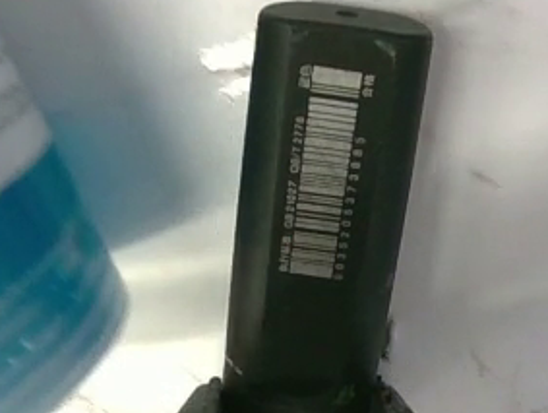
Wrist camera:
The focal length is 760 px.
[INFO] deeper of pixel (264, 311) and pixel (181, 371): pixel (181, 371)
[INFO] more distant of pixel (467, 351) / pixel (531, 74): pixel (467, 351)
[INFO] pixel (330, 159) depth (from camera) (inches): 4
[INFO] distance camera to pixel (502, 285) (inches): 5
[INFO] estimated depth of pixel (33, 202) (inches): 4
